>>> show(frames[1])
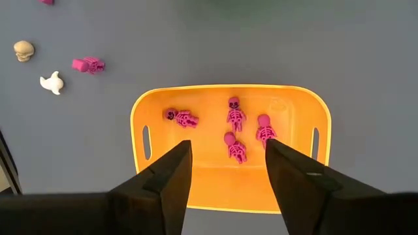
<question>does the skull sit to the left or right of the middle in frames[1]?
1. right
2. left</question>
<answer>2.</answer>
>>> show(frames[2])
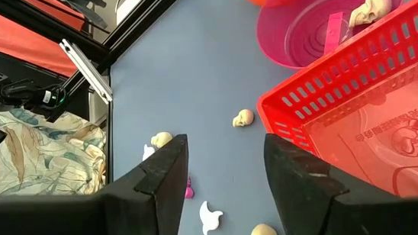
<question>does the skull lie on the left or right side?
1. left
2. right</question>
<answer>2.</answer>
